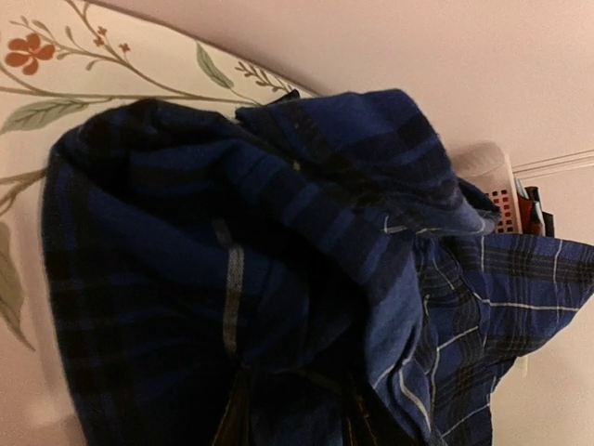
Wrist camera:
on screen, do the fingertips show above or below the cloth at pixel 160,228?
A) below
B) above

A)

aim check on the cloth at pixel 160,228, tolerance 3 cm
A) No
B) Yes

A)

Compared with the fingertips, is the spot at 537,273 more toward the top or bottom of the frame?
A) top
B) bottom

A)

